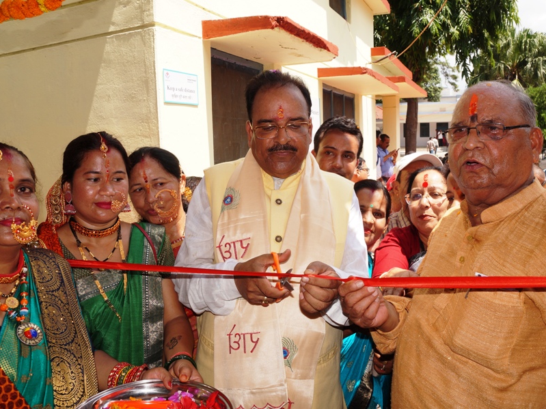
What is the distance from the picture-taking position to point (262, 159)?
249cm

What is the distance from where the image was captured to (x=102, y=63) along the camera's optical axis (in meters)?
5.74

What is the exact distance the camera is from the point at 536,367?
1.81 meters

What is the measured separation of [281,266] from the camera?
2.35 meters

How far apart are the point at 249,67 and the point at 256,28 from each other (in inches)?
73.9

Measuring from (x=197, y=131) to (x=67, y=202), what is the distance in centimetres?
351

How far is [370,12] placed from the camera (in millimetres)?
14688

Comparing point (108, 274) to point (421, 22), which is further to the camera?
point (421, 22)

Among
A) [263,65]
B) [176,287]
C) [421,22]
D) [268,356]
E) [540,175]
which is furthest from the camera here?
[421,22]

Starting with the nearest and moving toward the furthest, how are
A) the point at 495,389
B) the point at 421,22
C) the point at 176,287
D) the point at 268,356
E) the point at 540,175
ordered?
the point at 495,389
the point at 268,356
the point at 176,287
the point at 540,175
the point at 421,22

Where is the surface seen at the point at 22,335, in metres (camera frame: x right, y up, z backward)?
(-1.15, -0.60, -2.11)

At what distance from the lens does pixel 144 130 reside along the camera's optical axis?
18.4ft

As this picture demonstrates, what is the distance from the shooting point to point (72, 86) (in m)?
5.98

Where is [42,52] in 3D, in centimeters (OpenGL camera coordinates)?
(-306, 203, -613)

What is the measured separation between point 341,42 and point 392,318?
1074cm

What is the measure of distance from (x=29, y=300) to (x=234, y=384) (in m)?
1.07

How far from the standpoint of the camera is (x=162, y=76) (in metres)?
5.51

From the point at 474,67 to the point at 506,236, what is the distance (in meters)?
18.2

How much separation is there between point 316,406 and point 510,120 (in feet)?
5.44

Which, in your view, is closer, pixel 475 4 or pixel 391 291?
pixel 391 291

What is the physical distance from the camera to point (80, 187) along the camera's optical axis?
266 cm

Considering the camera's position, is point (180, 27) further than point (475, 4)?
No

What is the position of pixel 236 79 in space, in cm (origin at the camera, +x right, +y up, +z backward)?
(-59, 203, -745)
